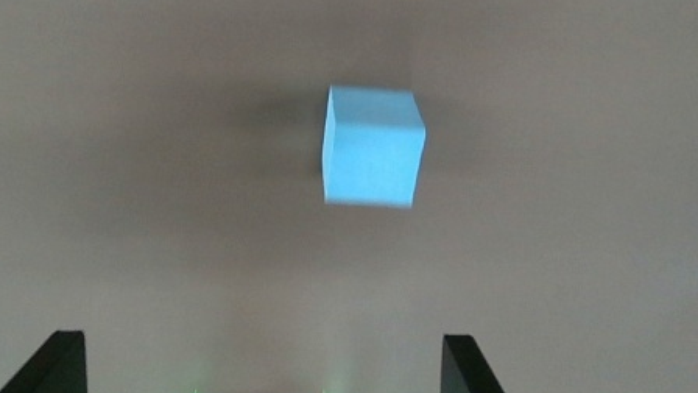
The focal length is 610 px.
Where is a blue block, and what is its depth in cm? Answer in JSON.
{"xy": [373, 134], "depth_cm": 39.9}
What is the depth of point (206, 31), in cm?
41.6
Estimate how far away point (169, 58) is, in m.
0.425
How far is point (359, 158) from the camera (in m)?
0.408
